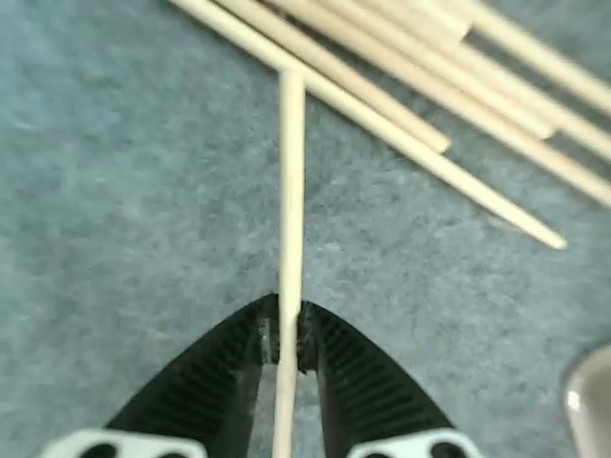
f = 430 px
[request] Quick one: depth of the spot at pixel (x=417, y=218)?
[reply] 17.1 centimeters
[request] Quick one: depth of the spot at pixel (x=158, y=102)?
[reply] 15.8 centimeters
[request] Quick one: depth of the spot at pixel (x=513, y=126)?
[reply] 16.4 centimeters
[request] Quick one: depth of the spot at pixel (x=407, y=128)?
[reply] 15.9 centimeters
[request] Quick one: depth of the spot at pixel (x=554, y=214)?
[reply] 17.3 centimeters
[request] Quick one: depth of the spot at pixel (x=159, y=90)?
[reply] 15.7 centimeters
